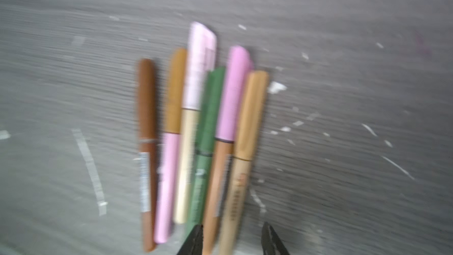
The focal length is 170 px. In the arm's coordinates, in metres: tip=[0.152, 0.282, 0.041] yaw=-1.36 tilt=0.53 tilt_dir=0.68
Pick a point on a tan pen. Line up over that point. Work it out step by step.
Tan pen: at (242, 166)
Going straight down, the gripper lands at: (242, 213)
Error right in the picture ~ 0.001 m
Error up in the picture ~ 0.030 m
Picture right, in the arm's axes = (cos(yaw), sin(yaw)) = (cos(-1.36), sin(-1.36)) = (0.209, -0.978)
Picture up, in the arm's axes = (-sin(yaw), cos(yaw)) = (0.978, 0.209)
Move = error right * picture right + error up * picture up = 0.001 * (0.209, -0.978) + 0.030 * (0.978, 0.209) = (0.030, 0.005) m
Target = tip + move = (0.152, 0.282) + (0.030, 0.005) = (0.182, 0.287) m
Distance to move = sqrt(0.030**2 + 0.005**2) = 0.030 m
Lined up before the move (within 0.02 m)? 0.030 >= 0.02, so no
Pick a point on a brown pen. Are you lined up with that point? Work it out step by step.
Brown pen: at (146, 139)
Going straight down, the gripper lands at: (242, 213)
Error right in the picture ~ -0.073 m
Error up in the picture ~ 0.047 m
Picture right, in the arm's axes = (cos(yaw), sin(yaw)) = (cos(-1.36), sin(-1.36)) = (0.209, -0.978)
Picture up, in the arm's axes = (-sin(yaw), cos(yaw)) = (0.978, 0.209)
Move = error right * picture right + error up * picture up = -0.073 * (0.209, -0.978) + 0.047 * (0.978, 0.209) = (0.031, 0.081) m
Target = tip + move = (0.152, 0.282) + (0.031, 0.081) = (0.183, 0.363) m
Distance to move = sqrt(0.031**2 + 0.081**2) = 0.087 m
Lined up (within 0.02 m)? 0.087 >= 0.02, so no
